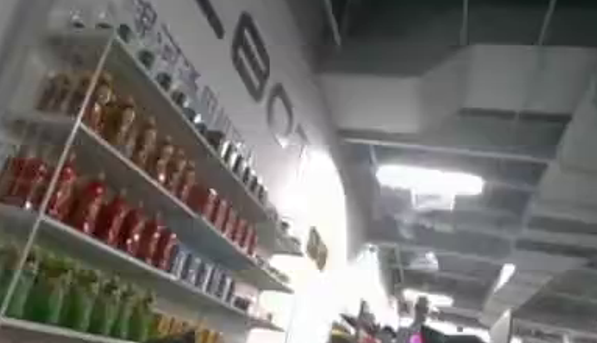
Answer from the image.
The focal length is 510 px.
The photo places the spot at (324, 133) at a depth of 5.60 metres.
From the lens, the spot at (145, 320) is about 2.14 metres away.
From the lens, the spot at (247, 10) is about 3.42 metres away.
